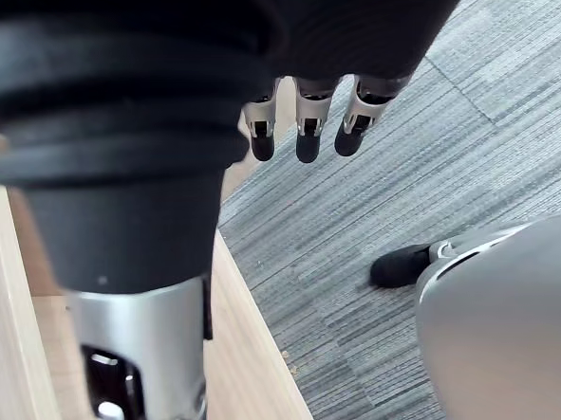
### depth check: the grey carpet at (422, 177) beyond the spot at (24, 367)?
Yes

### depth of the spot at (271, 302)
I need it in centimeters. No need to be exact. Digits only.
65

### Please compare the spot at (557, 195) and the spot at (236, 144) and say which is nearer to the camera.
spot at (236, 144)

